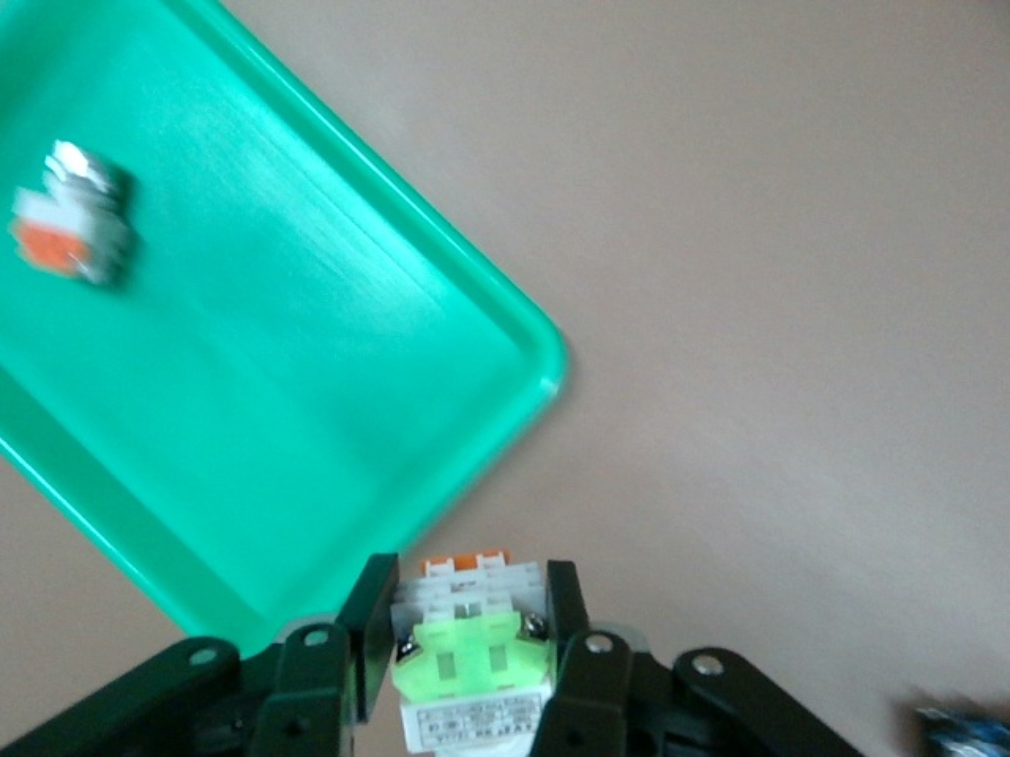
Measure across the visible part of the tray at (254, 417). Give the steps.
True size ≈ 24.8 cm
Edge pixels: (21, 469), (347, 128)
Size in the image = √((347 − 21)² + (469 − 128)²) = 472 px
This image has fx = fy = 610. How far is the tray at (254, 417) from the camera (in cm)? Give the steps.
Distance = focal length × true size ÷ size in the image = 610 × 24.8 ÷ 472 = 32.1 cm
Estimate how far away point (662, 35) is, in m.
0.304
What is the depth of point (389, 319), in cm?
32.4
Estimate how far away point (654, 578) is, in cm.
32.6
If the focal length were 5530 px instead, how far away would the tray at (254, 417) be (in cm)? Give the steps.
Distance = focal length × true size ÷ size in the image = 5530 × 24.8 ÷ 472 = 290.6 cm
